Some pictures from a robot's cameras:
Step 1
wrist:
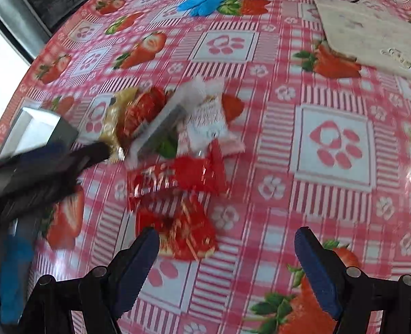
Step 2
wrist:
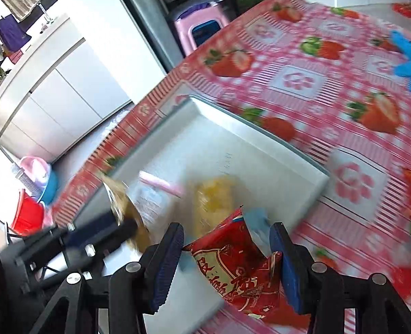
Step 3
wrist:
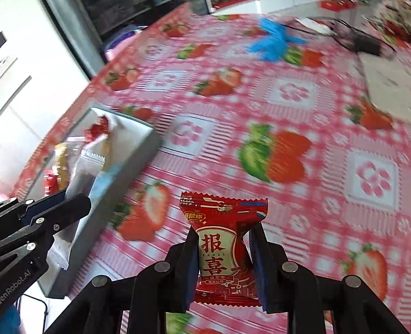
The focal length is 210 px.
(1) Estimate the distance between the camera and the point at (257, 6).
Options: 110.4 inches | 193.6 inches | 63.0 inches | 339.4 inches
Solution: 63.0 inches
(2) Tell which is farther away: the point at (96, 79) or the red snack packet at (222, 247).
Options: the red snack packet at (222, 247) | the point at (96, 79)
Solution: the point at (96, 79)
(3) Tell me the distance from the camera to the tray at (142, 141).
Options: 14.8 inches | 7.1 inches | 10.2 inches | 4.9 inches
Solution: 10.2 inches
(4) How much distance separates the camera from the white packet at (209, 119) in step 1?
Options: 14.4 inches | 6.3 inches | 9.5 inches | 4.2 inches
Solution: 6.3 inches
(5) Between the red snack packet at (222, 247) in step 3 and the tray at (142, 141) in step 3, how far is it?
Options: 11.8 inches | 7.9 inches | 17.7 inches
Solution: 7.9 inches
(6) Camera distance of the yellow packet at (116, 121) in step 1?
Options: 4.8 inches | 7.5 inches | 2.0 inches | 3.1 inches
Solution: 7.5 inches
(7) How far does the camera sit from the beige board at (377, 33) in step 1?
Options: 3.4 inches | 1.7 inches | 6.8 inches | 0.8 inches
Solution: 6.8 inches
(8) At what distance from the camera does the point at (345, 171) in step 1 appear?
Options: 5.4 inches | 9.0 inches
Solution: 5.4 inches
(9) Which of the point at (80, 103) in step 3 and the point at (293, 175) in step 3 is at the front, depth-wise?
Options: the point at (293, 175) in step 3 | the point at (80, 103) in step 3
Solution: the point at (293, 175) in step 3
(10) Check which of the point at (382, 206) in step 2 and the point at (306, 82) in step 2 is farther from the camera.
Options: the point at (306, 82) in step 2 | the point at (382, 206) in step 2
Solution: the point at (306, 82) in step 2
